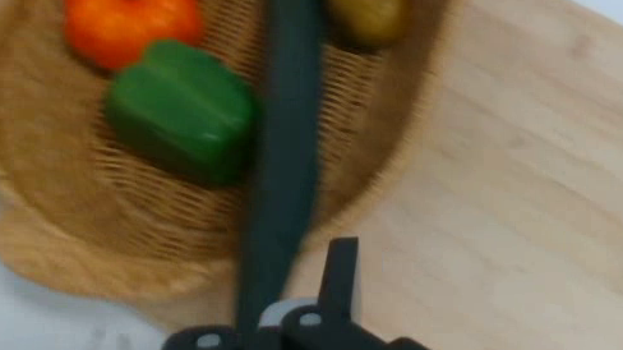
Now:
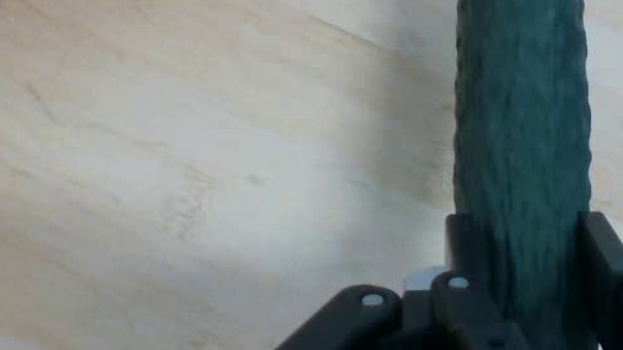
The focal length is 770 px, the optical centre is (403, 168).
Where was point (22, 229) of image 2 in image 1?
[392, 280]
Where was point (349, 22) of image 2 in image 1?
[575, 187]
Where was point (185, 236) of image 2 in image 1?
[478, 297]
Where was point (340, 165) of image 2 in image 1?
[566, 269]
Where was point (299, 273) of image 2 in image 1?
[541, 328]
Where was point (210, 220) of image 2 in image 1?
[491, 290]
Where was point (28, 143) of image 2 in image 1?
[397, 234]
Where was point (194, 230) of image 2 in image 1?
[483, 294]
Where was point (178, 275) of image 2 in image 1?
[473, 318]
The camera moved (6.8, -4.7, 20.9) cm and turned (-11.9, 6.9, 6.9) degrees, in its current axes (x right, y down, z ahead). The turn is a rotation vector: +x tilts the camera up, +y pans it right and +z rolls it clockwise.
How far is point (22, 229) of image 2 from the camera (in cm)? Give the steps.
Match in image 1: (392, 280)
Lens distortion: small
Corrected for the turn = (392, 280) rotated by (11.9, -6.9, -6.9) degrees = (303, 126)
Parallax in x = 303 - 22 = 281 px
Pixels from centre = 303 - 403 = -100 px
Depth = (focal length × move right - pixels from centre × move ahead) / parallax = (770 × 6.8 - (-100) × 20.9) / 281 = (5236 - (-2090)) / 281 = 7326 / 281 = 26.1 cm
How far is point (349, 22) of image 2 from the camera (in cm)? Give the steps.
Match in image 1: (575, 187)
Lens distortion: small
Corrected for the turn = (575, 187) rotated by (11.9, -6.9, -6.9) degrees = (473, 11)
Parallax in x = 473 - 349 = 124 px
Pixels from centre = 473 - 403 = 70 px
Depth = (focal length × move right - pixels from centre × move ahead) / parallax = (770 × 6.8 - 70 × 20.9) / 124 = (5236 - 1463) / 124 = 3773 / 124 = 30.4 cm
